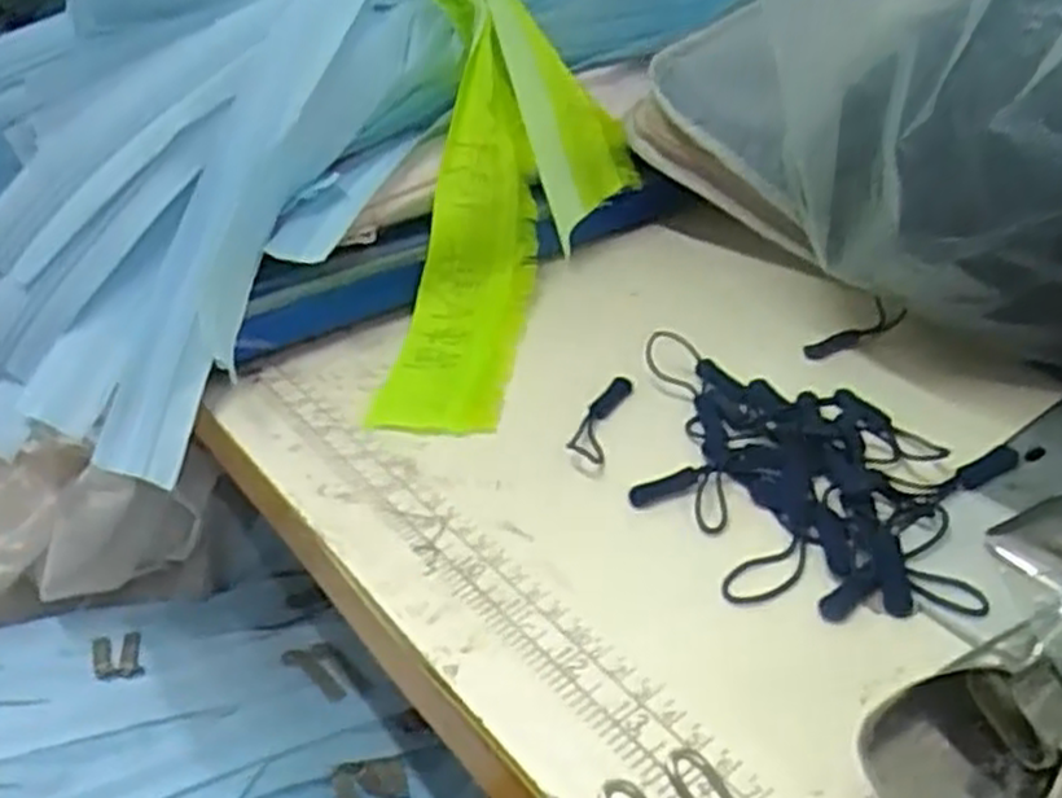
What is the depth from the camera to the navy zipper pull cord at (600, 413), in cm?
37.4
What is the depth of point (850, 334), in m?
0.40
